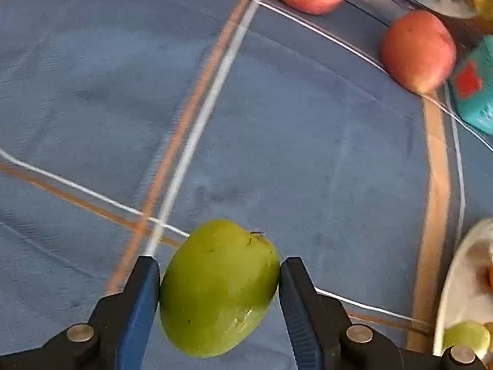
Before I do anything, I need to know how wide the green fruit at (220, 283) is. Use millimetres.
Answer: 34
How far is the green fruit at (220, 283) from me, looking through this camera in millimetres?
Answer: 103
